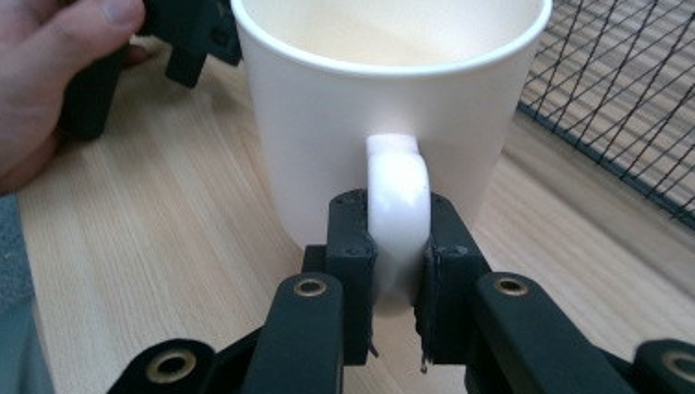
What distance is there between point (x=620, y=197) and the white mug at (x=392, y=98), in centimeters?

Roughly 16.0cm.

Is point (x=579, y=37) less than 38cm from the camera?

Yes.

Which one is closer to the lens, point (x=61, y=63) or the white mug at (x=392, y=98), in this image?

The white mug at (x=392, y=98).

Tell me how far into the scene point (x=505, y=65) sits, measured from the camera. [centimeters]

Roughly 8.5cm.

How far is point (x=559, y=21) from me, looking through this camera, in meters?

Roughly 0.270m.

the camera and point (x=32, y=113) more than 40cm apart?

No.

